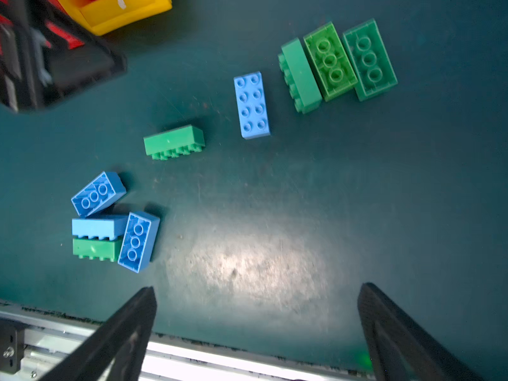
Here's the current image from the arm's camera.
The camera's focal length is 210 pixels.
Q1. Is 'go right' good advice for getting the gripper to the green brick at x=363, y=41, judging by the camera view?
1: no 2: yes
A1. 2

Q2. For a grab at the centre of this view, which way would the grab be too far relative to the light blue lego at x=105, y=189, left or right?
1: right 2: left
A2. 1

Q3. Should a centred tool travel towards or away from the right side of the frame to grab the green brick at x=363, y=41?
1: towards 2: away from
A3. 1

